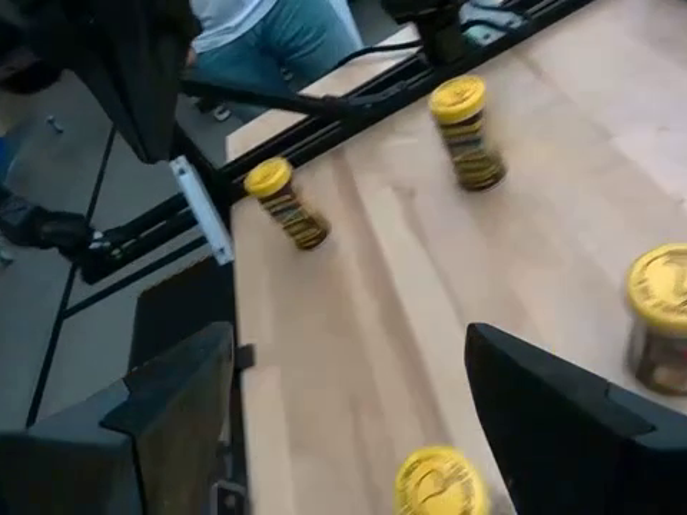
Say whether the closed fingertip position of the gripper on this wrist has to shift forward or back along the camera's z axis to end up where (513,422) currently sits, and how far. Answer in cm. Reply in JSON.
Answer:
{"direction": "back", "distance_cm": 2.2}

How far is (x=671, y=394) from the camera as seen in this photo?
1.031 ft

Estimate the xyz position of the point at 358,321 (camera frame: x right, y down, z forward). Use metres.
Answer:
(0.014, 0.063, 0.457)

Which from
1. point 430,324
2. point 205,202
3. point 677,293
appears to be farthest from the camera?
point 205,202

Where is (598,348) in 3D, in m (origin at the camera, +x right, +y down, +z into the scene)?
(0.185, 0.066, 0.351)

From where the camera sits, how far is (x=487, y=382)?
9.6 centimetres

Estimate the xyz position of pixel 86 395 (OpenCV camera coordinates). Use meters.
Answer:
(-1.114, 0.600, 1.908)

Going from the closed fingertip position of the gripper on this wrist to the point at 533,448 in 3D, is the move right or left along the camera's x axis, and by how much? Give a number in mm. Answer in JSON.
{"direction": "right", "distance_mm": 31}

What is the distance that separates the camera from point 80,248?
664mm

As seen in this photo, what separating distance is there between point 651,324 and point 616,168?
0.227m

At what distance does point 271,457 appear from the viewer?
0.413 m

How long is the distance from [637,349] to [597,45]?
0.372 metres

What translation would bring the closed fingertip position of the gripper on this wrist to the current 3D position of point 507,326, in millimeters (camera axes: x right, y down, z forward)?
(131, 38, 280)

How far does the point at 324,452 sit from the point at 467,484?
0.599 feet

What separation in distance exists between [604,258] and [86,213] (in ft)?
9.907

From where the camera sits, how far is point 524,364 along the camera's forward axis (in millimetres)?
84

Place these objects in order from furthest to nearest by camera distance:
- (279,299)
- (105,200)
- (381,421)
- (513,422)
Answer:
(105,200)
(279,299)
(381,421)
(513,422)

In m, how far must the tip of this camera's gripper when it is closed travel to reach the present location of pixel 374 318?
0.346

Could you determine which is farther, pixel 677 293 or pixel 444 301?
pixel 444 301

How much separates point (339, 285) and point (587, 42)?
389 mm

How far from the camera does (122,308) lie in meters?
2.162

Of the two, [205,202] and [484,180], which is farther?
[205,202]

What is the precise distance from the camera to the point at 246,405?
0.457m

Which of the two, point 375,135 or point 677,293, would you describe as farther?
point 375,135

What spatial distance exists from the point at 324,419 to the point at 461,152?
277 millimetres

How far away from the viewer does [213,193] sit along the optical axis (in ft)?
2.105

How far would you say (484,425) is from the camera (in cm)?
9.8
